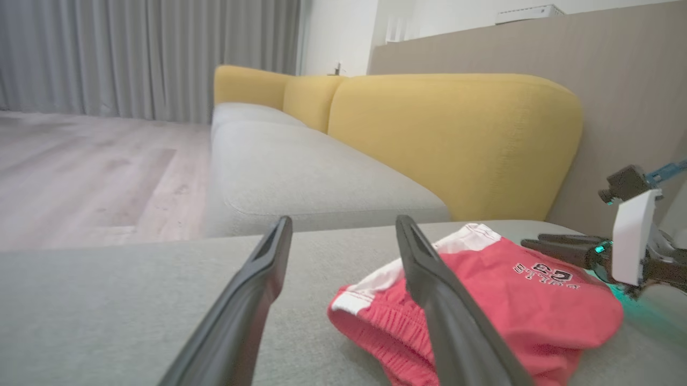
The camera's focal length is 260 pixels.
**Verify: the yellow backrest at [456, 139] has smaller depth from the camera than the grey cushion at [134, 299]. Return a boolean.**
False

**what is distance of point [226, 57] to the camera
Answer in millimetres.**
Point [226, 57] has a depth from the camera of 2953 mm.

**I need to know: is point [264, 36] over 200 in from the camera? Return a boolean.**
False

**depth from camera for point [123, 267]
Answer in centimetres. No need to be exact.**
Point [123, 267] appears at a camera distance of 23 cm.

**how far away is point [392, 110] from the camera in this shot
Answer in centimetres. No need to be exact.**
The estimated depth of point [392, 110] from the camera is 99 cm.

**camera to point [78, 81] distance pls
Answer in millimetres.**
Point [78, 81] has a depth from the camera of 2481 mm.

